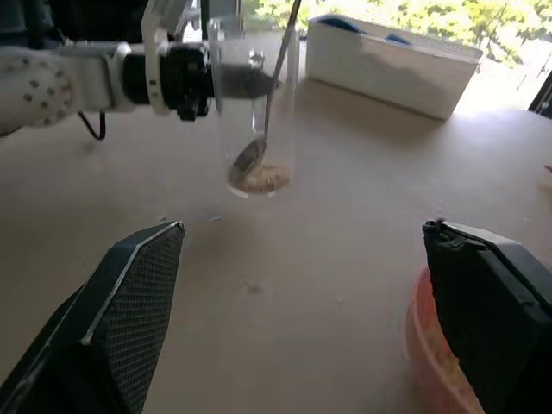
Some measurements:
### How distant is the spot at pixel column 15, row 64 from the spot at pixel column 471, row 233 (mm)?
311 mm

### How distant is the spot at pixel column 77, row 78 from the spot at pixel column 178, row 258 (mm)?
246 mm

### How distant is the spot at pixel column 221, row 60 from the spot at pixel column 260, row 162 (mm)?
82 mm

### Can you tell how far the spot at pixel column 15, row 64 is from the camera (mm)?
249 mm

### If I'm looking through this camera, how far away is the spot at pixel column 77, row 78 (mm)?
270 mm

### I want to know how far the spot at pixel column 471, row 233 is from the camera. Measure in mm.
80 mm

